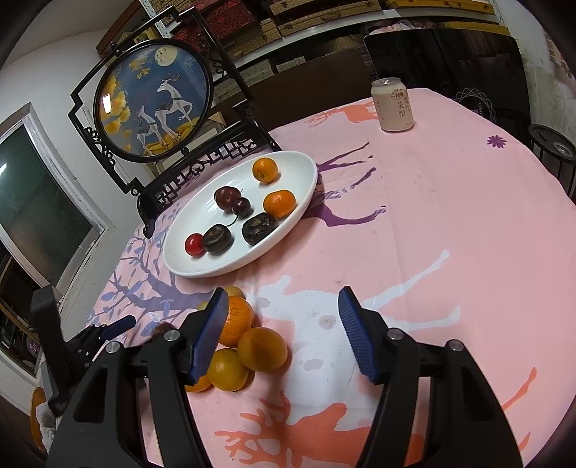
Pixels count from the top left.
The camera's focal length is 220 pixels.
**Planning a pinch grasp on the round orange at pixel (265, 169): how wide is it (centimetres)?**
4.0 centimetres or so.

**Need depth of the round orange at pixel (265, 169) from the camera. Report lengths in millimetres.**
331 millimetres.

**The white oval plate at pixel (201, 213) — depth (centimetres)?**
It's roughly 37.8 centimetres from the lens.

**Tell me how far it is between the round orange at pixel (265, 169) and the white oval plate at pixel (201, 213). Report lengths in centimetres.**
Roughly 14.3 centimetres.

